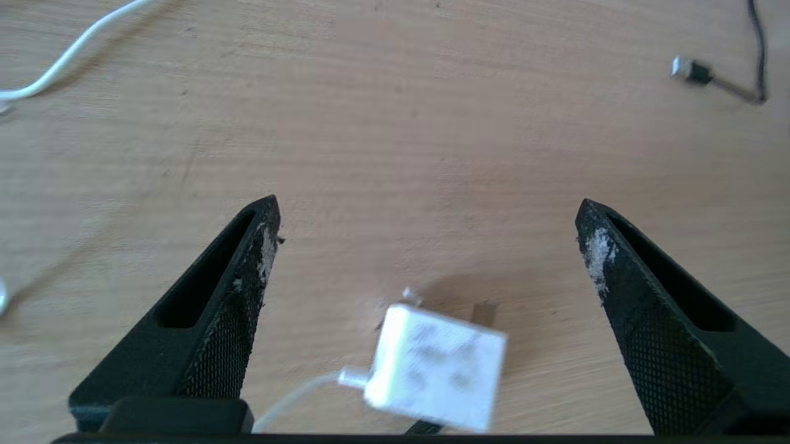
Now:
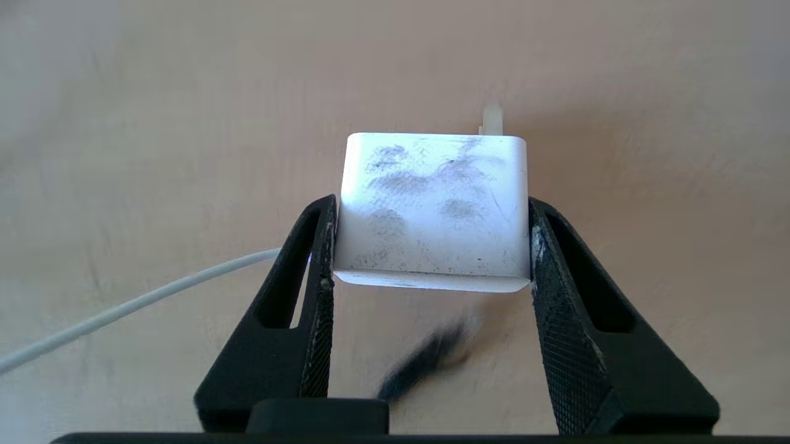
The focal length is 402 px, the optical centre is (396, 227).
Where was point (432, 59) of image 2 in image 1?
[481, 174]
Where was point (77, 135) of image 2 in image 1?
[158, 189]
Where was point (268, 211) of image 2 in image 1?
[334, 294]
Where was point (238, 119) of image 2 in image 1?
[315, 201]
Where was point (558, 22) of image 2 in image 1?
[576, 160]
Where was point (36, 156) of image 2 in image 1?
[114, 205]
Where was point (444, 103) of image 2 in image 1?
[483, 217]
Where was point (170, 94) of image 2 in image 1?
[253, 162]
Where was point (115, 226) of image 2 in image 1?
hidden
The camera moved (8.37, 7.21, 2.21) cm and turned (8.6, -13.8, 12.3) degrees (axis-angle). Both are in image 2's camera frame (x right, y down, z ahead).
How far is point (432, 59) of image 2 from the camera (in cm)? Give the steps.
Match in image 1: (481, 174)
Lens distortion: small
With the camera's turn undone = (481, 174) rotated by (-8.6, 13.8, -12.3) degrees = (579, 204)
Parallax in x = 579 − 432 = 147 px
Pixels from centre = 579 − 396 = 183 px
Depth = (focal length × move right − pixels from centre × move ahead) / parallax = (402 × 8.37 − 183 × 2.21) / 147 = (3364.74 − 404.43) / 147 = 2960.31 / 147 = 20.1 cm
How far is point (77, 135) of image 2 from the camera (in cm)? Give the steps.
Match in image 1: (158, 189)
Lens distortion: small
With the camera's turn undone = (158, 189) rotated by (-8.6, 13.8, -12.3) degrees = (277, 287)
Parallax in x = 277 − 77 = 200 px
Pixels from centre = 277 − 396 = -119 px
Depth = (focal length × move right − pixels from centre × move ahead) / parallax = (402 × 8.37 − (-119) × 2.21) / 200 = (3364.74 − (-262.99)) / 200 = 3627.73 / 200 = 18.1 cm
